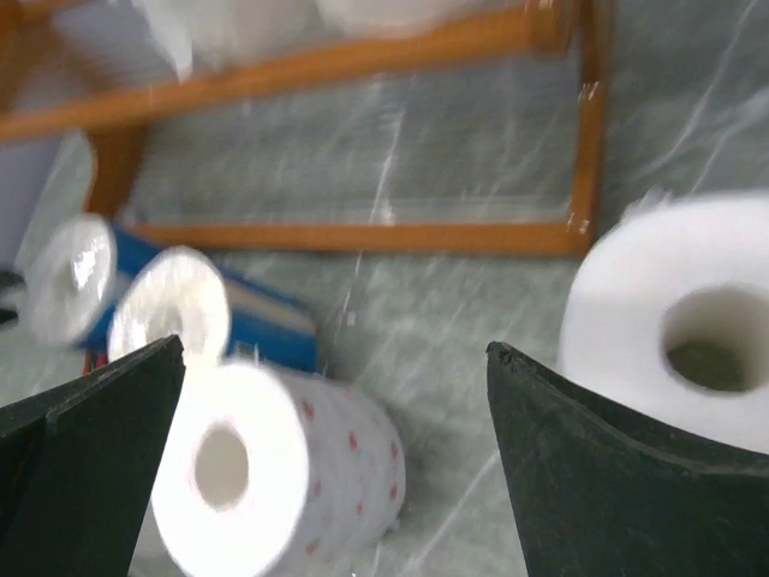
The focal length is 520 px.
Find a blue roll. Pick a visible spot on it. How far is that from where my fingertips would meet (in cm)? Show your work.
Where the fingertips would meet: at (330, 351), depth ≈ 14.9 cm
Blue roll: at (91, 261), depth ≈ 40.0 cm
Ahead = object depth - fingertip depth = 40.0 - 14.9 = 25.1 cm
Right of the fingertips ≈ -19.4 cm
Down from the fingertips ≈ -3.8 cm
Distance = sqrt(ahead^2 + right^2 + down^2) = sqrt(25.1^2 + (-19.4)^2 + (-3.8)^2) = 32.0 cm
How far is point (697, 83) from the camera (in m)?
0.315
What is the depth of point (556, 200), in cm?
33.9
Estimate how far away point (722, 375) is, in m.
0.209
